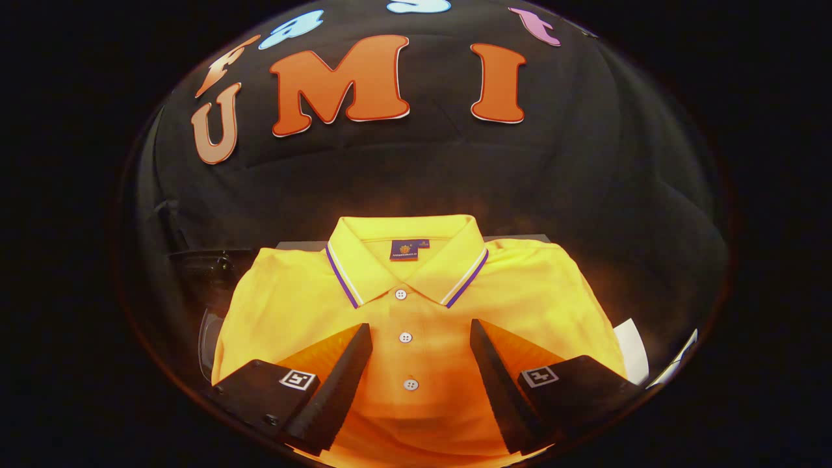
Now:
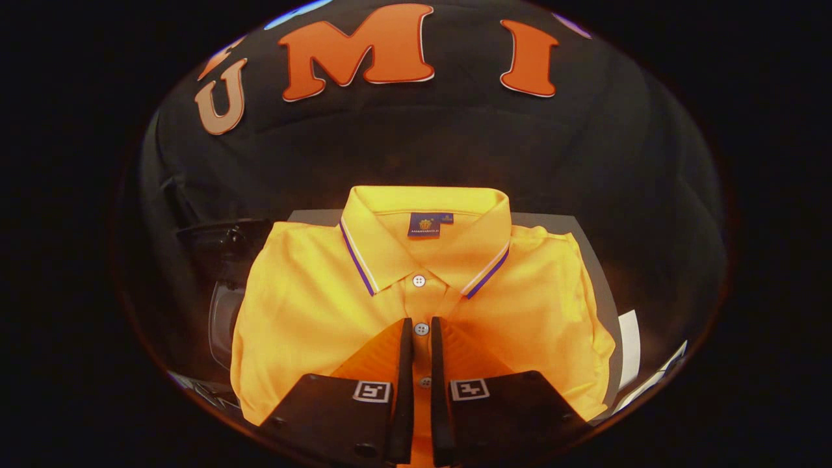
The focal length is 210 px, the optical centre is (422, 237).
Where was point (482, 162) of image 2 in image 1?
[459, 194]
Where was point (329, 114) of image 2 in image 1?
[315, 150]
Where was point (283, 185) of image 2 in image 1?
[272, 219]
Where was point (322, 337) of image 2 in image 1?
[304, 345]
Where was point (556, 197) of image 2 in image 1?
[535, 222]
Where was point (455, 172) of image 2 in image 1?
[435, 205]
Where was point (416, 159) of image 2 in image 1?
[397, 195]
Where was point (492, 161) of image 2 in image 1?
[469, 192]
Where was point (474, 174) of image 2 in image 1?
[453, 206]
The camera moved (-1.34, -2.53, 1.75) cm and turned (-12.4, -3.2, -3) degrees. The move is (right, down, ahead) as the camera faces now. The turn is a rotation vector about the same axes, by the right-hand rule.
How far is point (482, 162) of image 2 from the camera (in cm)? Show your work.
Match in image 1: (459, 194)
Lens distortion: too large to triangulate
Estimated depth ≈ 54.6 cm
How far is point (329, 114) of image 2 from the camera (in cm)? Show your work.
Match in image 1: (315, 150)
Lens distortion: too large to triangulate
Estimated depth ≈ 39.6 cm
